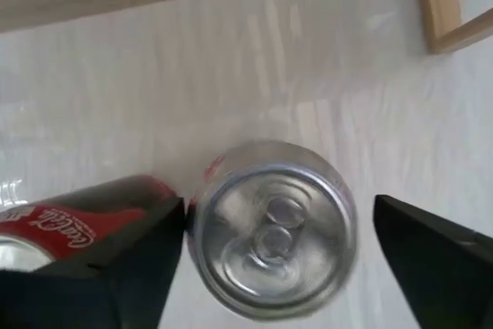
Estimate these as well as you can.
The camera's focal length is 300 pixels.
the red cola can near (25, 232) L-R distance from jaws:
3 in left
